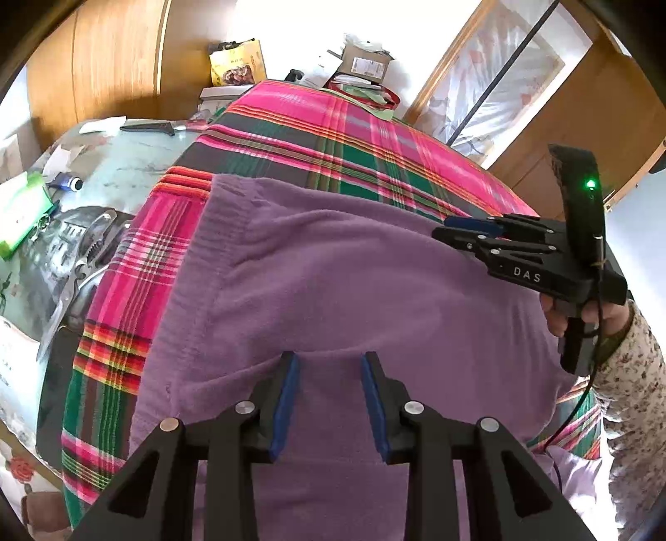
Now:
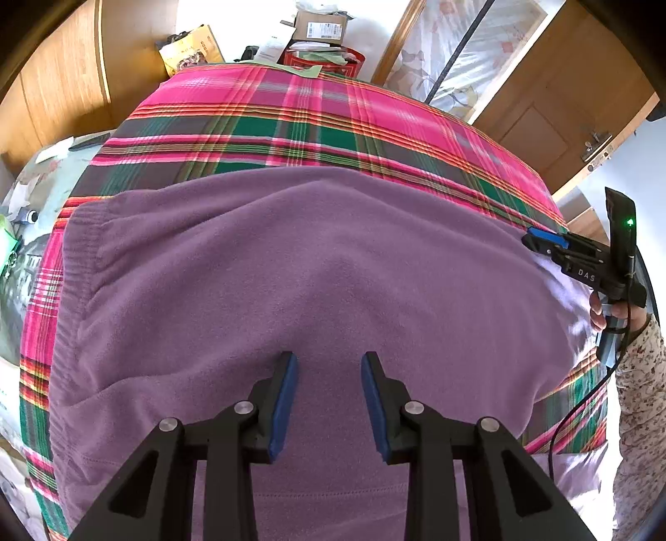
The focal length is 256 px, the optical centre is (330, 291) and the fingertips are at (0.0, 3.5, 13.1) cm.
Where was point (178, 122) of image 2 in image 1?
[288, 132]
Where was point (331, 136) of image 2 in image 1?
[415, 180]
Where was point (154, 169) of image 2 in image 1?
[279, 169]
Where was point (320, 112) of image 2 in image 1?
[402, 156]
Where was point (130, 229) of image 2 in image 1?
[286, 213]
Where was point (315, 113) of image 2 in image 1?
[399, 156]
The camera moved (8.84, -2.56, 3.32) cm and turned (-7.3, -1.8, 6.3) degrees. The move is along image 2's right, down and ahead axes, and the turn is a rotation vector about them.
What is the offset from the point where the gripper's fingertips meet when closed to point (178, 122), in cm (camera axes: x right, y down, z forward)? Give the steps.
Same point in image 1: (288, 132)
Lens distortion: too large to triangulate
Estimated depth ~ 17.1 cm
Right of the camera ~ -14.5 cm
Down from the camera ~ -16.1 cm
Offset = (right, down, depth) - fingertips = (-14.5, -16.1, 17.1) - (0.0, 3.5, 13.1) = (-14.5, -19.6, 4.0) cm
Would the fingertips close on that exact spot? no
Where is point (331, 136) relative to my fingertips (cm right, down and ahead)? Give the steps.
Same point in image 1: (415, 180)
Lens distortion: too large to triangulate
Estimated depth ~ 20.8 cm
Right of the camera ~ 0.1 cm
Down from the camera ~ -14.6 cm
Offset = (right, down, depth) - fingertips = (0.1, -14.6, 20.8) - (0.0, 3.5, 13.1) = (0.1, -18.1, 7.7) cm
Would the fingertips close on that exact spot? no
